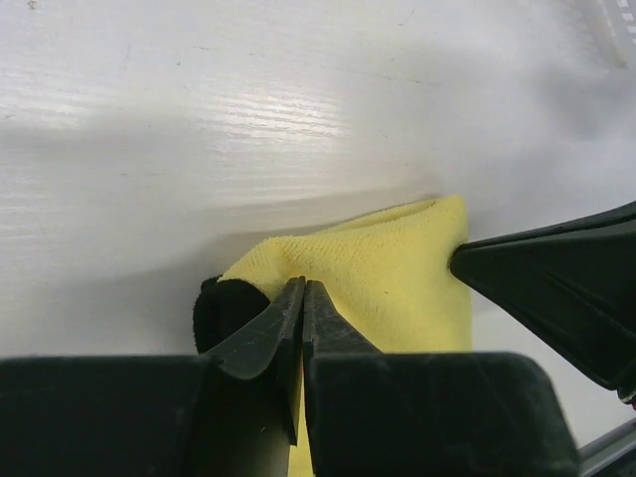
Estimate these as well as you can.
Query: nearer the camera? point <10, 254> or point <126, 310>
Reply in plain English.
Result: It looks like point <10, 254> is nearer.
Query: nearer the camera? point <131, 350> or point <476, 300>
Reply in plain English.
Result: It looks like point <131, 350> is nearer.
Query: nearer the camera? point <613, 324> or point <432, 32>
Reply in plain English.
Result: It looks like point <613, 324> is nearer.
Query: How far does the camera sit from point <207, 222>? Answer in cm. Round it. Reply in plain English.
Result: Estimated at 16 cm.
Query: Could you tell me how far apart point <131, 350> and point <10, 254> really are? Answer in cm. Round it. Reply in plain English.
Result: Straight line: 6 cm.
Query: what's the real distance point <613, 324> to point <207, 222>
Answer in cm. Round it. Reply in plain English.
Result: Just about 17 cm.
